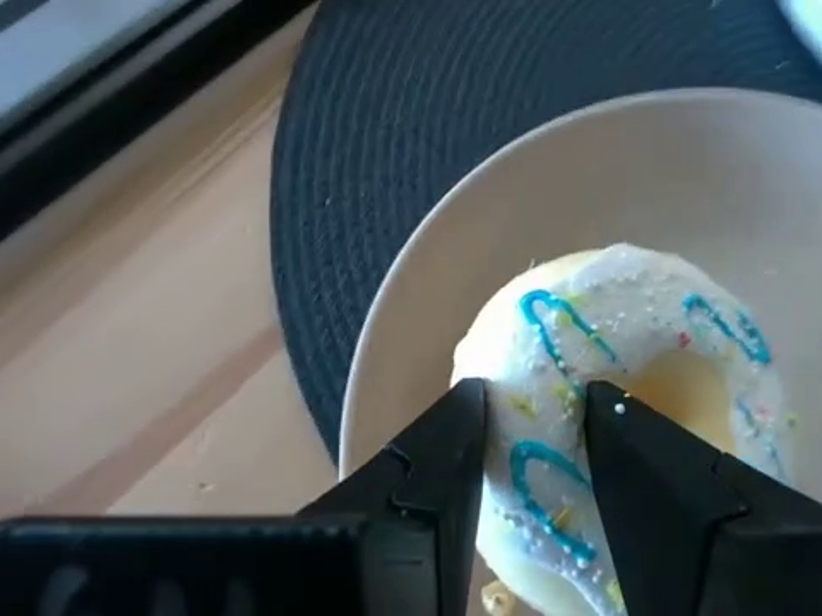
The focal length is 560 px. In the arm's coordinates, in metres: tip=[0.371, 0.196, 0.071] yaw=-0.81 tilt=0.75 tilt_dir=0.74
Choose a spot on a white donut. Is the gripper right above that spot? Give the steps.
White donut: at (644, 343)
Going straight down, the gripper lands at: (545, 409)
Offset right in the image ≈ 0.019 m
Offset up in the image ≈ 0.011 m
Image right, in the arm's axes = (cos(yaw), sin(yaw)) = (cos(-0.81), sin(-0.81)) = (0.689, -0.724)
Image up, in the arm's axes = (-sin(yaw), cos(yaw)) = (0.724, 0.689)
Move = offset right · image right + offset up · image up = 0.019 · (0.689, -0.724) + 0.011 · (0.724, 0.689) = (0.021, -0.006) m
New position = tip + move = (0.371, 0.196) + (0.021, -0.006) = (0.392, 0.190) m
Distance to move = √(0.021² + (-0.006)²) = 0.022 m
Lined up (within 0.02 m)? 0.022 ≥ 0.02, so no
